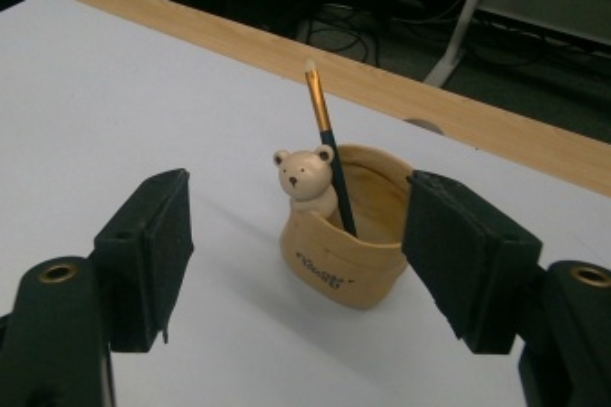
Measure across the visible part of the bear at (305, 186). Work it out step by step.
Actual span ~ 3.2 cm
Endpoints: (303, 150), (307, 210)
Apparent span = sqrt((307 - 303)**2 + (210 - 150)**2) = 60 px
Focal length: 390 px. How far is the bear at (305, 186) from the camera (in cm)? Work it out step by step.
Depth = focal length * actual span / apparent span = 390 * 3.2 / 60 = 20.8 cm
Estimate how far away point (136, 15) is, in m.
0.55
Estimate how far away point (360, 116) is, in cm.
37.8
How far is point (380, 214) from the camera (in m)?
0.27
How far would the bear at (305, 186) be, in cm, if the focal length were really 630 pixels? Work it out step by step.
Depth = focal length * actual span / apparent span = 630 * 3.2 / 60 = 33.6 cm
